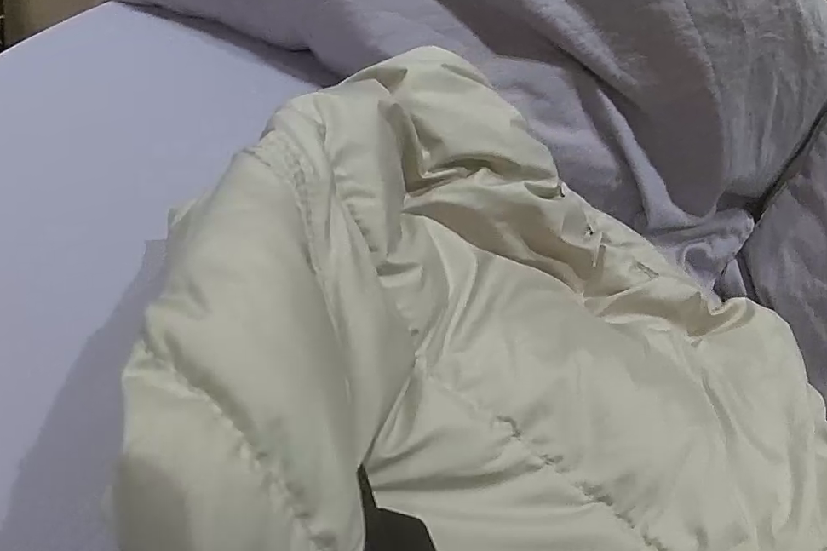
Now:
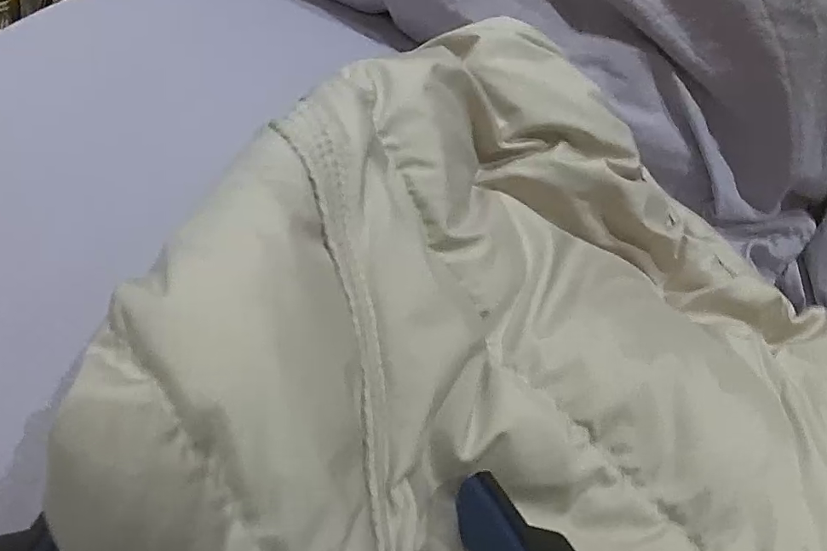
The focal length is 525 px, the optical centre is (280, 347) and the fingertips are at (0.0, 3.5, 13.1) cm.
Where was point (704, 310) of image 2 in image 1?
[624, 311]
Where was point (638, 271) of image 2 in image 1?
[558, 281]
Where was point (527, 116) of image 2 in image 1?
[449, 146]
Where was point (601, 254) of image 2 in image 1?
[521, 269]
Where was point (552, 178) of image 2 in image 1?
[472, 203]
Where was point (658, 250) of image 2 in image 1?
[577, 261]
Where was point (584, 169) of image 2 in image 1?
[503, 192]
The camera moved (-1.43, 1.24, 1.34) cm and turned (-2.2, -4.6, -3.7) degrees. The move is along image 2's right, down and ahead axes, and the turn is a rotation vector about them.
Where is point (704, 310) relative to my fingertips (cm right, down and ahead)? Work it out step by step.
In image 1: (624, 311)
Lens distortion: too large to triangulate
Depth by eye ≈ 15.8 cm
Right of the camera ≈ 16.9 cm
Down from the camera ≈ -1.5 cm
Offset = (right, down, depth) − fingertips = (16.9, -1.5, 15.8) − (0.0, 3.5, 13.1) = (16.9, -5.0, 2.7) cm
Is that point where the fingertips would close? no
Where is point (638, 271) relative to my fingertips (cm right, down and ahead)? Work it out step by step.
In image 1: (558, 281)
Lens distortion: too large to triangulate
Depth by eye ≈ 15.0 cm
Right of the camera ≈ 12.5 cm
Down from the camera ≈ -2.7 cm
Offset = (right, down, depth) − fingertips = (12.5, -2.7, 15.0) − (0.0, 3.5, 13.1) = (12.5, -6.2, 1.9) cm
Is that point where the fingertips would close? no
